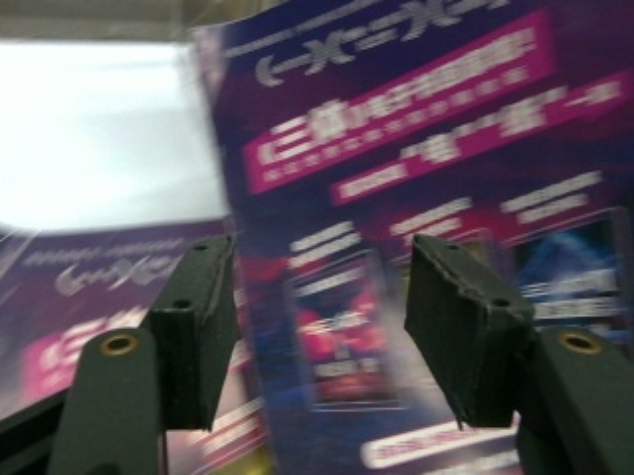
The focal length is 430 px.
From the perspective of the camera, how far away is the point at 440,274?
88mm

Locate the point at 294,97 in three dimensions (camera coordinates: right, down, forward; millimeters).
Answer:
(-10, -60, 185)

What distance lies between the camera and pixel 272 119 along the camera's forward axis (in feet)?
0.62

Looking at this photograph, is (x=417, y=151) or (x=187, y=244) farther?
(x=187, y=244)

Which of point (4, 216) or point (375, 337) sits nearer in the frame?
point (375, 337)

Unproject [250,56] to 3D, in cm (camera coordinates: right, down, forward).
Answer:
(-3.0, -8.1, 18.9)

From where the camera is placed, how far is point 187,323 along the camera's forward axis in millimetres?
67

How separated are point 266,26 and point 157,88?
0.552 ft

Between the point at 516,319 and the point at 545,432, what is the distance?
0.02 m

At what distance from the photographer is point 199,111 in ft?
1.04

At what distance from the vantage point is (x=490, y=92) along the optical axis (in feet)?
0.54

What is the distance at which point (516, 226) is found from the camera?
163 mm

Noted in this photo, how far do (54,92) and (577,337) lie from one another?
0.33 metres

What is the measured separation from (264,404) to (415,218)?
0.10m

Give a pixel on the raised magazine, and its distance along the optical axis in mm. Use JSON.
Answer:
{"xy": [466, 129], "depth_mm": 167}

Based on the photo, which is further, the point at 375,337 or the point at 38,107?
the point at 38,107

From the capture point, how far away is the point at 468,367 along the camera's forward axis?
0.08m

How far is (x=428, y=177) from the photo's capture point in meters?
0.17
